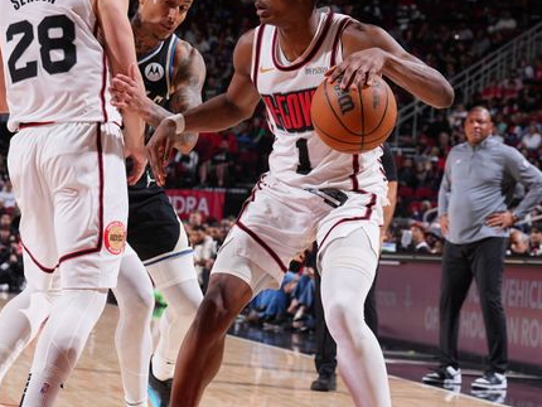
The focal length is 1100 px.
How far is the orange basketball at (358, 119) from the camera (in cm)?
370.3
